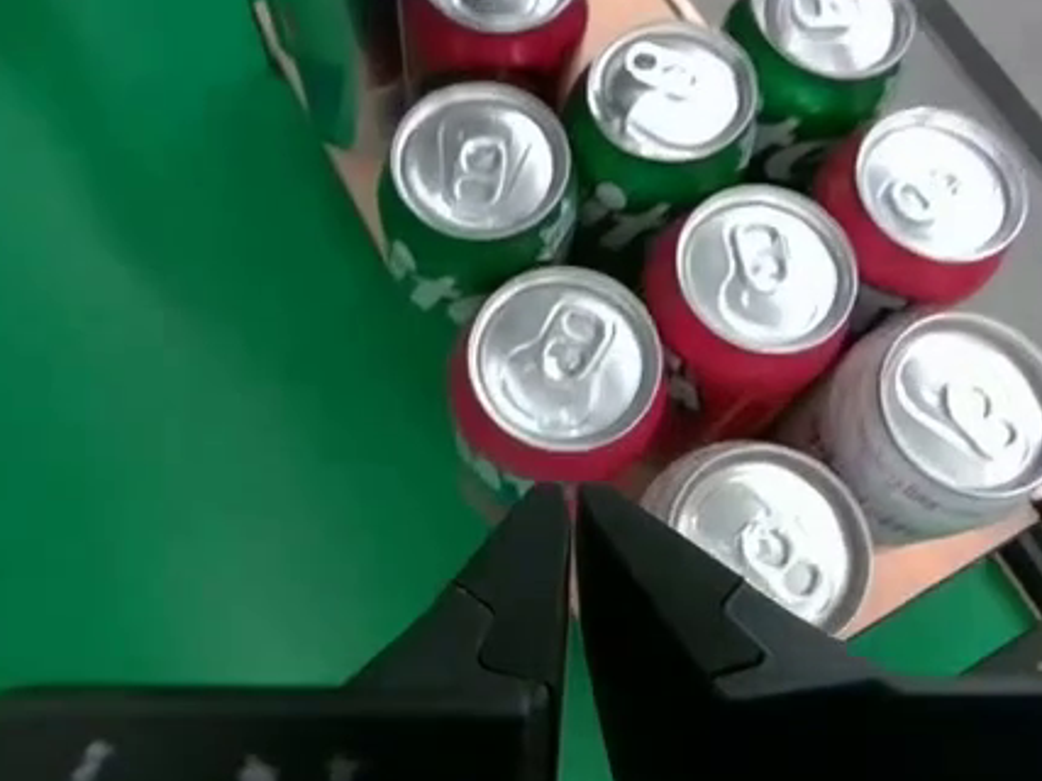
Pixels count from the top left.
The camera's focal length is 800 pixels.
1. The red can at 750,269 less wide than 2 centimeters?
No.
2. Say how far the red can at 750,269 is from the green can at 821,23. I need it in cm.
Just about 9.2 centimeters.
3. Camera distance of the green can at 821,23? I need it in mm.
Roughly 255 millimeters from the viewpoint.
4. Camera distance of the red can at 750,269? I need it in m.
I'd estimate 0.232 meters.
